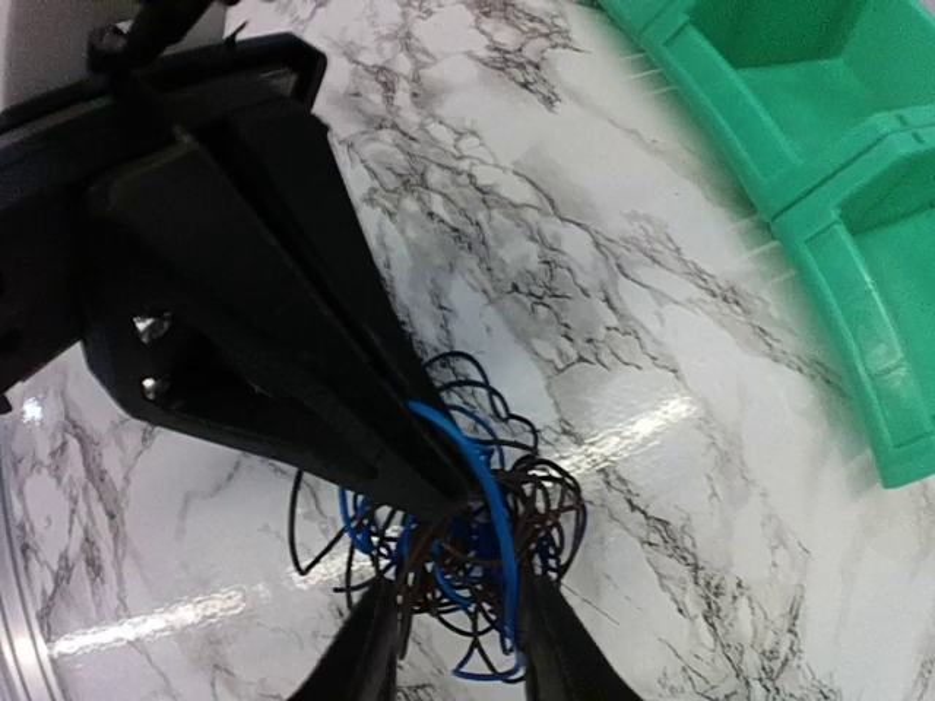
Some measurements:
**Question:** Sideways adjustment for the green three-compartment bin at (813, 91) in centimetres? Answer in JSON. Use signs: + is right.
**Answer:** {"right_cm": 22.0}

**Question:** In the end effector's frame, what's the up/down move from the current aim to the green three-compartment bin in centimetres? Answer in JSON. Positive means down.
**Answer:** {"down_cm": -12.9}

**Question:** Along the approach direction, how far is the green three-compartment bin past the fingertips in centimetres? Answer in JSON.
**Answer:** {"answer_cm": 21.1}

